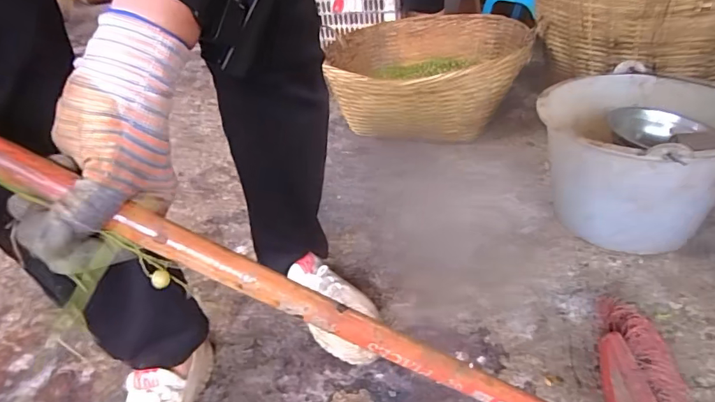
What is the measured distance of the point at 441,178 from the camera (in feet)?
3.003

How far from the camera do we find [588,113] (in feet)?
2.509

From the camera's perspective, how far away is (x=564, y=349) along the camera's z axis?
592 millimetres

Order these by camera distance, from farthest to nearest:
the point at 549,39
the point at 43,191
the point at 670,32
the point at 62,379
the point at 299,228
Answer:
the point at 549,39 → the point at 670,32 → the point at 62,379 → the point at 299,228 → the point at 43,191

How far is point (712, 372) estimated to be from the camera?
1.759 ft

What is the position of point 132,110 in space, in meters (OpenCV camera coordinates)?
(-0.132, -0.054, 0.273)

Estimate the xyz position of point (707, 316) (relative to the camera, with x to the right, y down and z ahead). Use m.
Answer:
(0.470, 0.155, 0.593)

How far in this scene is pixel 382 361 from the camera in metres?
0.616

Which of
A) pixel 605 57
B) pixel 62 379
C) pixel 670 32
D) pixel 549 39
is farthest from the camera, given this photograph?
pixel 549 39

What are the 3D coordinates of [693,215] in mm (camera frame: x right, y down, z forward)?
(502, 21, 654)

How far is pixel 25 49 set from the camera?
33.3cm

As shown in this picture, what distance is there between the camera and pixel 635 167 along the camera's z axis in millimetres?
598

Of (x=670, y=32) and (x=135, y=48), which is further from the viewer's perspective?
(x=670, y=32)

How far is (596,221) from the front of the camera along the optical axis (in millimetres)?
703

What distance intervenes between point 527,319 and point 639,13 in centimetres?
62.3

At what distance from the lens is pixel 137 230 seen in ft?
0.955

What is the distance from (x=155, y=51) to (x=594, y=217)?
65.9 cm

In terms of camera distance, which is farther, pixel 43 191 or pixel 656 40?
pixel 656 40

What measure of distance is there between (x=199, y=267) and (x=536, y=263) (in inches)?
22.96

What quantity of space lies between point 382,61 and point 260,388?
3.366ft

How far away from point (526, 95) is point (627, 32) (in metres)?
0.393

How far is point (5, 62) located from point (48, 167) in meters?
0.099

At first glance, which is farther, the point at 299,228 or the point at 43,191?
the point at 299,228
